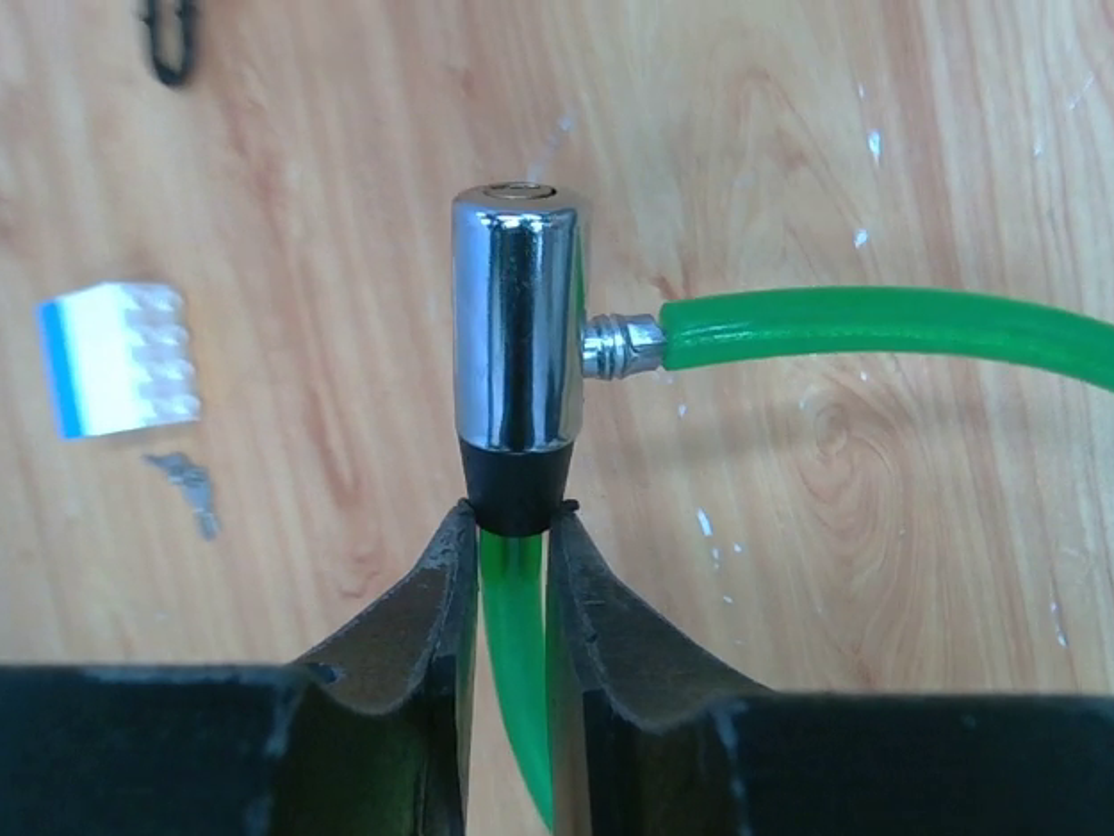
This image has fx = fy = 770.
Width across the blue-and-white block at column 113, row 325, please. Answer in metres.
Somewhere near 0.066 m.
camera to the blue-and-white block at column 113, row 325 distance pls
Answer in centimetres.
33.5 cm from the camera.
